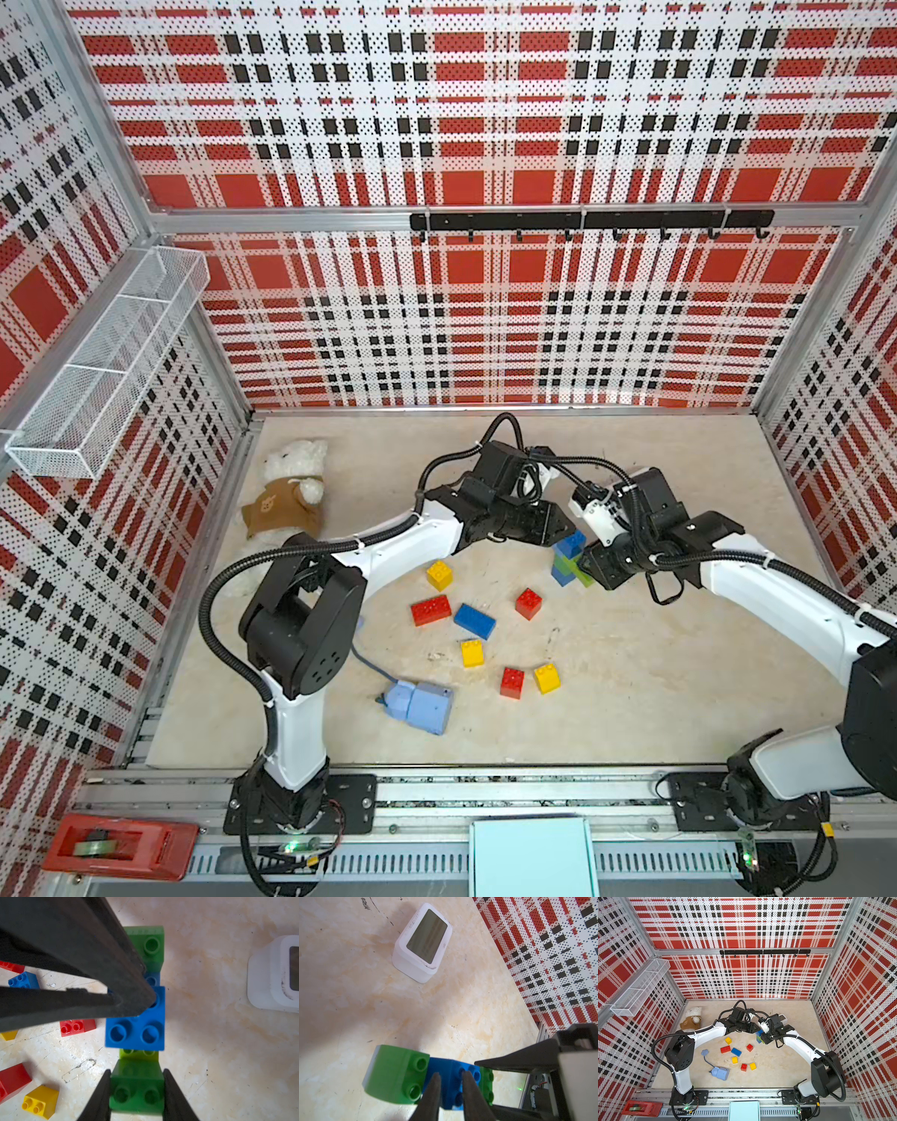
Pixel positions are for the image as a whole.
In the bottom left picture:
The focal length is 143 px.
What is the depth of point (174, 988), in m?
0.207
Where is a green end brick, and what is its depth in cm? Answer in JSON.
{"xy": [136, 1091], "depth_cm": 8.1}
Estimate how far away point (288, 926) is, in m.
0.197
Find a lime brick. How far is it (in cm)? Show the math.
Pixel: (138, 1054)
Endpoints: (119, 1054), (158, 1056)
Size in the image = √((158 - 119)² + (1056 - 1054)²) = 39 px
Real size ≈ 2.9 cm
Distance = focal length × real size / size in the image = 143 × 2.9 / 39 = 10.6 cm
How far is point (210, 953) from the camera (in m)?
0.206
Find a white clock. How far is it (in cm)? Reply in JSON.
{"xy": [297, 974], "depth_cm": 14.8}
